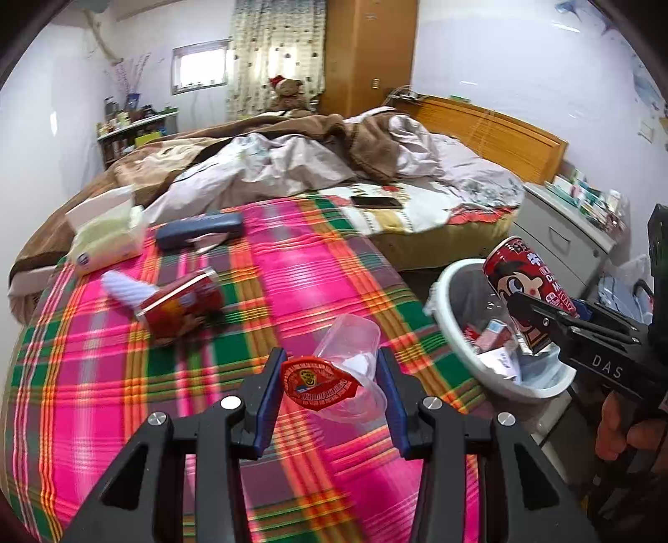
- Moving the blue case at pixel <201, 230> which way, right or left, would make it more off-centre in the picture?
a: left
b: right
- a
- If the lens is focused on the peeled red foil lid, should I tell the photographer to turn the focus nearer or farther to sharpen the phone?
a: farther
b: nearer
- a
